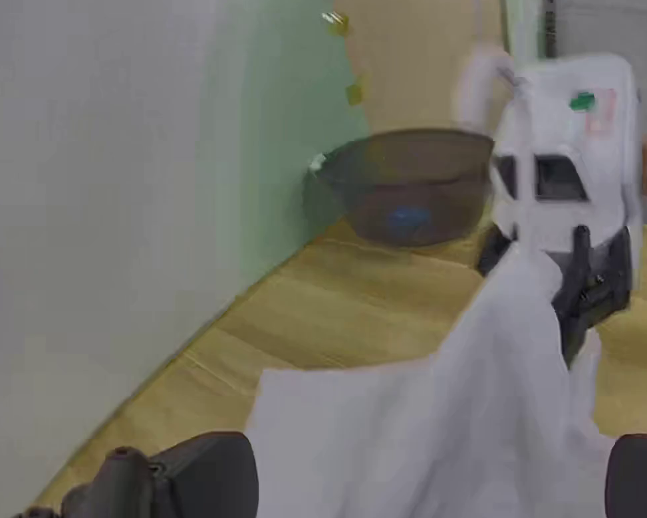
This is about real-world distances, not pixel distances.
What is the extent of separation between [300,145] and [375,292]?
1.208 feet

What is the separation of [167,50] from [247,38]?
175 millimetres

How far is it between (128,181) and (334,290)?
0.383 m

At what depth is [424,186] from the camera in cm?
59.2

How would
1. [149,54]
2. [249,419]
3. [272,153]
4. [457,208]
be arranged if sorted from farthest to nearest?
[272,153] > [457,208] > [149,54] > [249,419]

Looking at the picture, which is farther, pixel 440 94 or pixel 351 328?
pixel 440 94

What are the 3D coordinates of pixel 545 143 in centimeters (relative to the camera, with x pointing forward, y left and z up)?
(15.5, -10.4, 5.8)

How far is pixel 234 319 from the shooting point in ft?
2.161

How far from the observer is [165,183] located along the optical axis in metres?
0.581

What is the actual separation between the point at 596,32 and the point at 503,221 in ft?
2.997

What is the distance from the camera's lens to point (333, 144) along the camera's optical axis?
0.865 m

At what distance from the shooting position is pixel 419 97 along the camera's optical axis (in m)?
1.145

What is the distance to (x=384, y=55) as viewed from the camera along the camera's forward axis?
38.53 inches

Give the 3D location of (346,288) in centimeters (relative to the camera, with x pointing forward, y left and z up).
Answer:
(65.5, -4.0, -5.0)

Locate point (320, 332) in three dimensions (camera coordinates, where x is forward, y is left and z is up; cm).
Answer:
(57.3, 0.7, -11.0)

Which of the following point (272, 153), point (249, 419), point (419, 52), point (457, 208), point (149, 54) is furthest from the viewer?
point (419, 52)

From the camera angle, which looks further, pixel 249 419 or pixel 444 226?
pixel 444 226

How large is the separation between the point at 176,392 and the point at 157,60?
50.8 centimetres

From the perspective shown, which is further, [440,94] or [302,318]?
[440,94]

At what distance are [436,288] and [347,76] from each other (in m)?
0.594

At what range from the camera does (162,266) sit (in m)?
0.586

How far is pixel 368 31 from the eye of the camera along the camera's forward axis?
911 mm

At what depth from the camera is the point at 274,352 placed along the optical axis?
55.9cm
